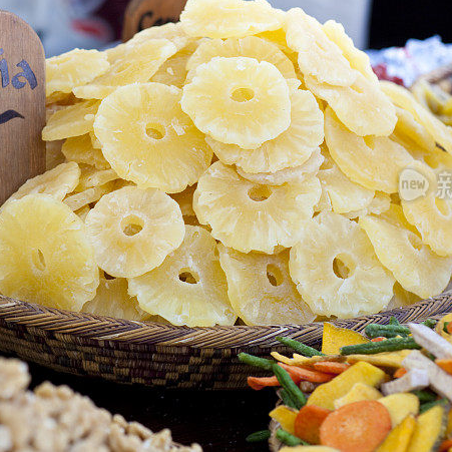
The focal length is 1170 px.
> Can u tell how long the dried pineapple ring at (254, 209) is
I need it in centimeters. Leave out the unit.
8.1
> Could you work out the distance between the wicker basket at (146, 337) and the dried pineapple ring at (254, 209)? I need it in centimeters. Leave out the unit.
12.5
